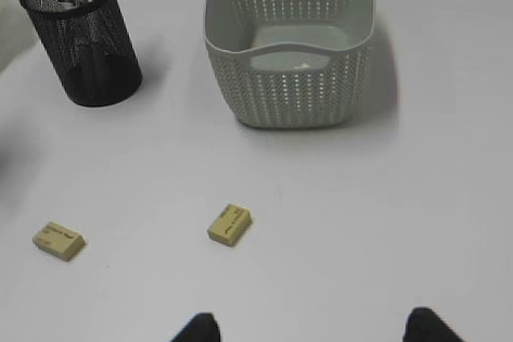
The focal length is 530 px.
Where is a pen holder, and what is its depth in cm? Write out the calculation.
Location: (85, 49)
Edge pixels: (50, 61), (124, 23)
Size in pixels = √((124 - 50)² + (61 - 23)²) = 83 px
Real size ≈ 7.5 cm
Distance = focal length × real size / size in pixels = 530 × 7.5 / 83 = 47.9 cm
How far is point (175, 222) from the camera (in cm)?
42.7
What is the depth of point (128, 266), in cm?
40.1
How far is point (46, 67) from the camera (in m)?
0.561
